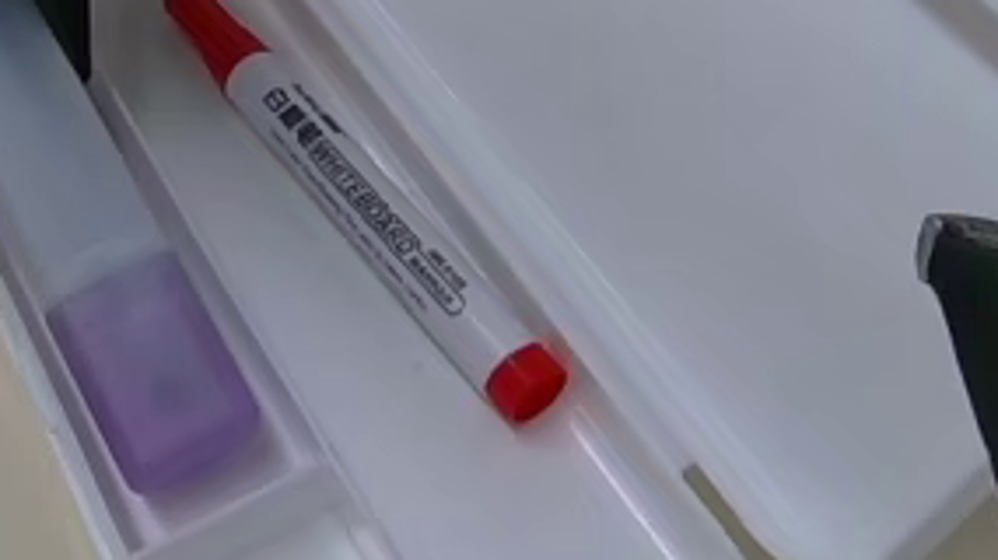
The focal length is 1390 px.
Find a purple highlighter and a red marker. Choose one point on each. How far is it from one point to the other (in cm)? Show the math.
Purple highlighter: at (148, 355), depth ≈ 24.6 cm
Red marker: at (428, 267), depth ≈ 26.0 cm
Gap in the image plane ≈ 5.3 cm
Depth gap = 26.0 - 24.6 = 1.4 cm
Distance = √(gap in the image plane² + depth gap²) = √(5.3² + 1.4²) = 5.5 cm
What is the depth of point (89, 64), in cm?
29.8
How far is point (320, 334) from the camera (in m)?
0.262
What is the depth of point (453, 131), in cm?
27.8
